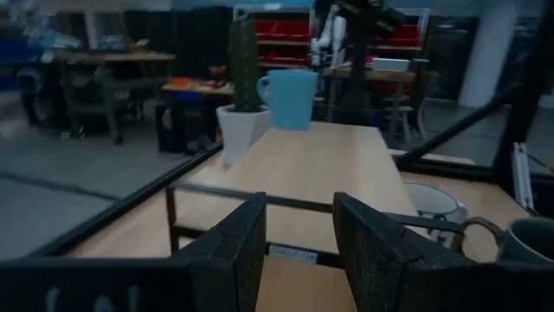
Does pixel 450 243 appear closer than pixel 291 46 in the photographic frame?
Yes

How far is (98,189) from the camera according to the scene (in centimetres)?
232.9

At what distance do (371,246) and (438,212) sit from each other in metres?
0.306

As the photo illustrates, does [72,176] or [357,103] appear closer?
[357,103]

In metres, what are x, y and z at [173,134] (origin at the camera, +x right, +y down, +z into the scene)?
(-1.188, -0.268, 3.157)

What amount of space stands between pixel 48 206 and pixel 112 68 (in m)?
2.122

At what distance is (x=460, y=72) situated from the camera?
391.9 cm

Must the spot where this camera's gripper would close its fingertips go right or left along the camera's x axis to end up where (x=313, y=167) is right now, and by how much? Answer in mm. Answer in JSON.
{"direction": "right", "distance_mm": 32}

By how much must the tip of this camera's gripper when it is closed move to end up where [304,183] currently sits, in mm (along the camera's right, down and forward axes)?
(17, 7, 190)

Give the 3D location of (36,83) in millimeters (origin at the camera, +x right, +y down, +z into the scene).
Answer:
(-2851, -882, 3266)

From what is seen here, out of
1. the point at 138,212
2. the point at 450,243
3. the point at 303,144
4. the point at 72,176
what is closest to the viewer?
the point at 450,243

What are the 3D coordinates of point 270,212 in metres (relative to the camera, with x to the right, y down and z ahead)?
(-0.007, 0.046, 0.240)

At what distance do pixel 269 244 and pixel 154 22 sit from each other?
15.514 feet

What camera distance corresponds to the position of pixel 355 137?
48.0cm

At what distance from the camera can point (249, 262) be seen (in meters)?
0.072

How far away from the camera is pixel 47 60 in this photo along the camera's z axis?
10.474 ft

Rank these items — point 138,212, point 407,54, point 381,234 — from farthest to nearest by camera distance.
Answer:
point 407,54, point 138,212, point 381,234

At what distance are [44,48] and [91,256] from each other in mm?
3993

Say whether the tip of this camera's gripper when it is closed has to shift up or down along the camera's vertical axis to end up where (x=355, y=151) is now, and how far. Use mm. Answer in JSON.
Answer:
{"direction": "up", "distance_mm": 30}

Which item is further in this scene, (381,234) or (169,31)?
(169,31)

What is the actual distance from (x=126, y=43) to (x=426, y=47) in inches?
153.66

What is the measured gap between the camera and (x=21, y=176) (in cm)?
247.8

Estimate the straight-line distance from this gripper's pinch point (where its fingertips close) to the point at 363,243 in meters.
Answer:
0.034

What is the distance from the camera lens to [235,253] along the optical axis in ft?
0.202

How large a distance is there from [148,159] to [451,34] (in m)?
4.225

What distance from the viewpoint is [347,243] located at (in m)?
0.090

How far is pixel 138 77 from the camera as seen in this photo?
3813 millimetres
